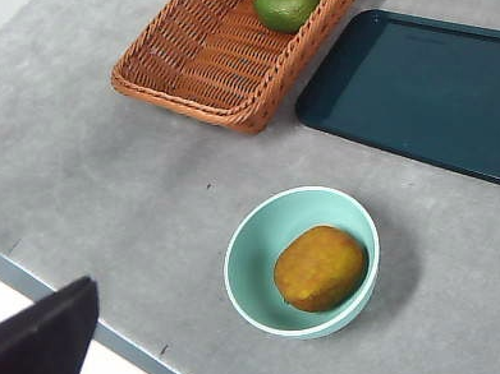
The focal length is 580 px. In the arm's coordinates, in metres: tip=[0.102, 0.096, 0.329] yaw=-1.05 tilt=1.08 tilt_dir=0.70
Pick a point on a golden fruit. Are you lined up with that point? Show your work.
Golden fruit: at (321, 268)
Where the gripper would land if lowered vertically: below the image
Gap right in the image ≈ -0.078 m
Gap up in the image ≈ 0.152 m
Image right, in the arm's axes = (cos(yaw), sin(yaw)) = (cos(-1.05), sin(-1.05)) = (0.498, -0.867)
Image up, in the arm's axes = (-sin(yaw), cos(yaw)) = (0.867, 0.498)
Move = gap right * image right + gap up * image up = -0.078 * (0.498, -0.867) + 0.152 * (0.867, 0.498) = (0.093, 0.143) m
Target = tip + move = (0.102, 0.096) + (0.093, 0.143) = (0.195, 0.239) m
Distance to move = sqrt(0.093^2 + 0.143^2) = 0.171 m
Lined up (within 0.02 m)? 0.171 >= 0.02, so no
